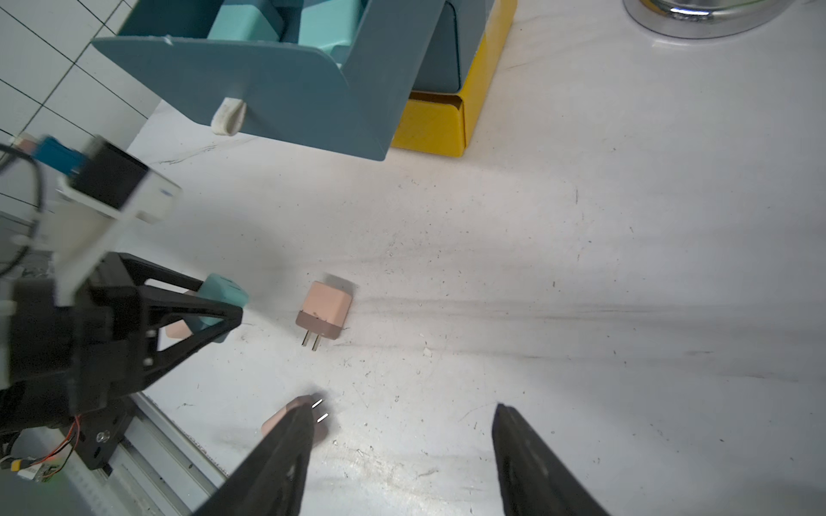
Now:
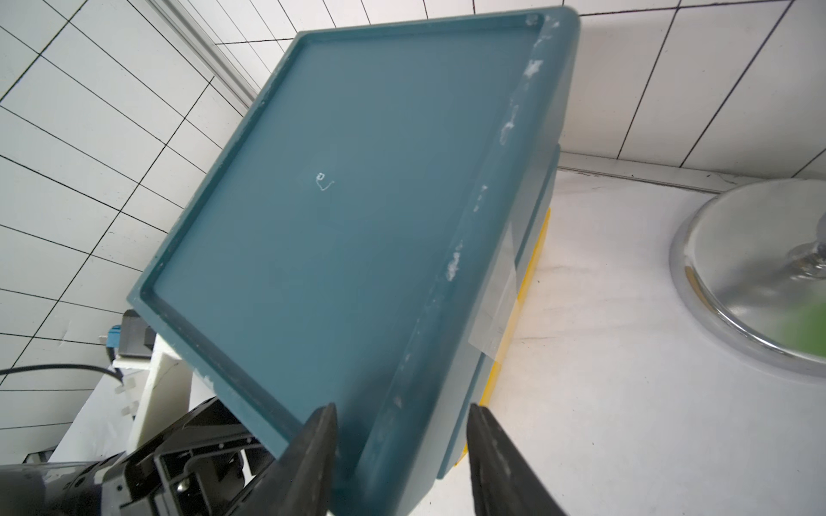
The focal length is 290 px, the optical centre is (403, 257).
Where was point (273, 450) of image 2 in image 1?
moved
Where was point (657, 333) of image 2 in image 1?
[611, 41]
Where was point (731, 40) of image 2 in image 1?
out of view
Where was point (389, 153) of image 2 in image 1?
out of view
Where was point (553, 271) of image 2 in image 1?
[532, 20]
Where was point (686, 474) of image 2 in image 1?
[628, 114]
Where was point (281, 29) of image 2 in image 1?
out of view
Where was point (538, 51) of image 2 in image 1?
out of view
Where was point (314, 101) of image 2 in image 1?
out of view
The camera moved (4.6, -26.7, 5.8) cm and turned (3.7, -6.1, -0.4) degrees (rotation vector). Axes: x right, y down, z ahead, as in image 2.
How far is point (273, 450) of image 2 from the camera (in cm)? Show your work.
In image 1: it moved, so can't triangulate
Depth by eye ≈ 10.1 cm
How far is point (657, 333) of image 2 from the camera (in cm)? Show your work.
In image 1: (611, 41)
Lens distortion: small, but non-square pixels can throw off triangulation
Depth by eye ≈ 25.4 cm
